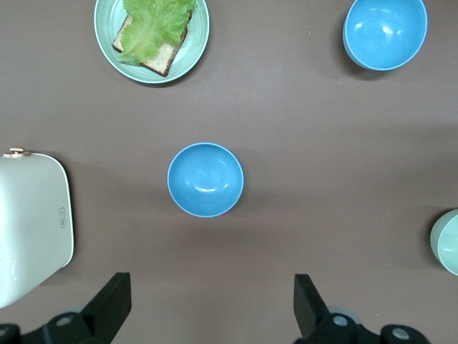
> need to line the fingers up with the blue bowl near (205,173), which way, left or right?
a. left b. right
a
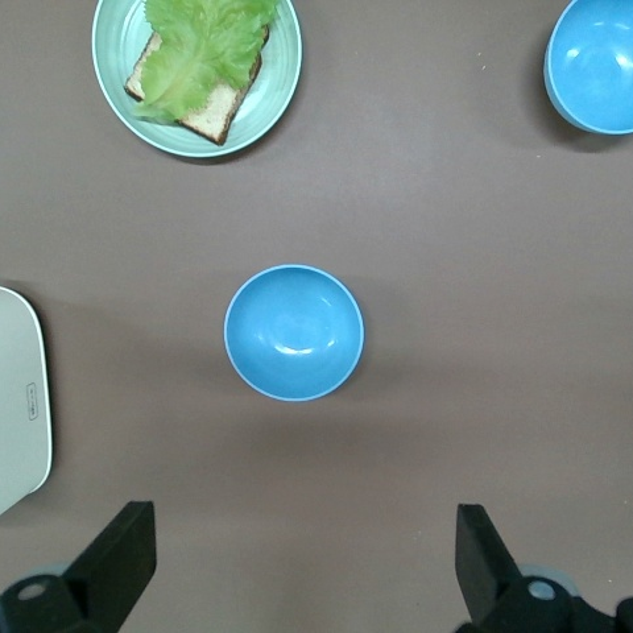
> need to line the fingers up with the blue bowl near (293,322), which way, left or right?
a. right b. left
b
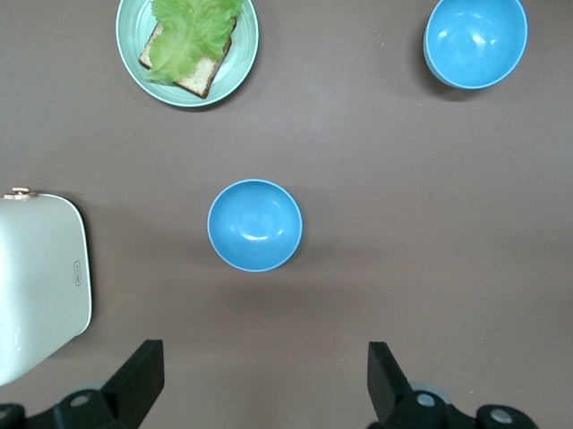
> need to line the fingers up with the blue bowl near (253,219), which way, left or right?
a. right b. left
b
